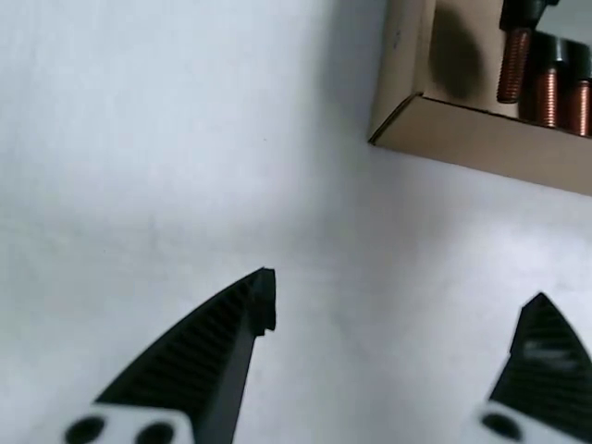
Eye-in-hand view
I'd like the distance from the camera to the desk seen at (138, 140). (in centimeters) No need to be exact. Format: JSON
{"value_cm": 17}
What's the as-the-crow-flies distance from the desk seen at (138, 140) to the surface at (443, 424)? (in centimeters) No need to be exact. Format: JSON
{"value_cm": 17}
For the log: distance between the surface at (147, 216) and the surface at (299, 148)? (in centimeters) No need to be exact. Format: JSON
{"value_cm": 7}
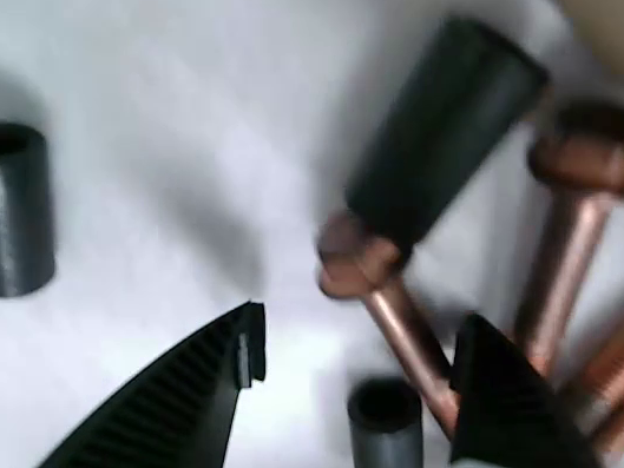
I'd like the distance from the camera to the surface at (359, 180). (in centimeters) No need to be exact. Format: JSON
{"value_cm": 11}
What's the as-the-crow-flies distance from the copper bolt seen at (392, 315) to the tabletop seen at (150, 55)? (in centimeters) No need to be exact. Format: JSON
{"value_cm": 7}
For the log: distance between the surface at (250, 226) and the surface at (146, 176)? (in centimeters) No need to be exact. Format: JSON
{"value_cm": 3}
